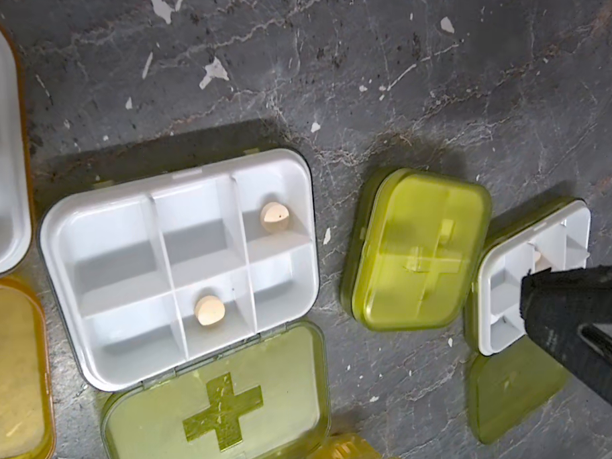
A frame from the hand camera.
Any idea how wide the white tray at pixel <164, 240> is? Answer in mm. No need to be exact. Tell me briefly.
64 mm, roughly.
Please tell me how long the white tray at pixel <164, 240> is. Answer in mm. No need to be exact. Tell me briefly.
Around 91 mm, longest side.
